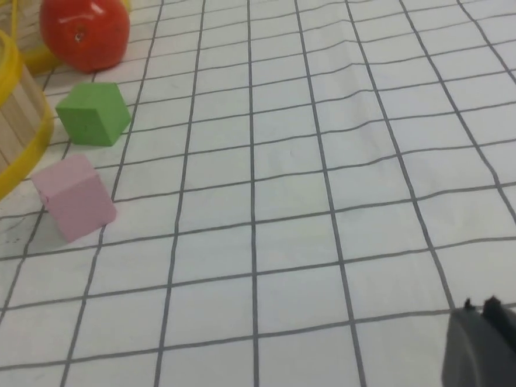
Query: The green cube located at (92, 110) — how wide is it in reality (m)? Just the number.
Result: 0.049
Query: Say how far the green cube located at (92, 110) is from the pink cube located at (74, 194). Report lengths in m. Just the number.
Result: 0.094
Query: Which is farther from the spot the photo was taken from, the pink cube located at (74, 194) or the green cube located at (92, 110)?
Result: green cube
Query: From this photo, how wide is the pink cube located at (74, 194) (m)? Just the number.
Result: 0.035
